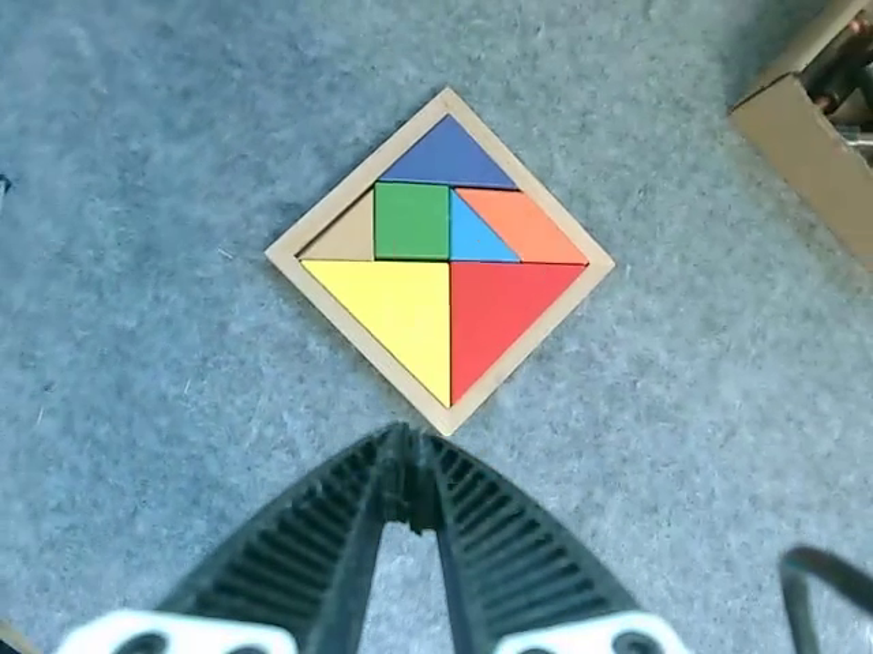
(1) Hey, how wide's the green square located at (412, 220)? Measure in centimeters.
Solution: 3.5 cm
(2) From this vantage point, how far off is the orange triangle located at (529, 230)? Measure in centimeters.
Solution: 30.1 cm
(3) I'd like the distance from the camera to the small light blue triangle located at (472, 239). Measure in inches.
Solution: 11.6 in
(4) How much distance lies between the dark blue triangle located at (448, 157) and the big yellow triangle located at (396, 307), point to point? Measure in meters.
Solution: 0.077 m
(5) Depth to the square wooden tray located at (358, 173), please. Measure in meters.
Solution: 0.289 m
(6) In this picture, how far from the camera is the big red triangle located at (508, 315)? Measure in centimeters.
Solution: 29.7 cm
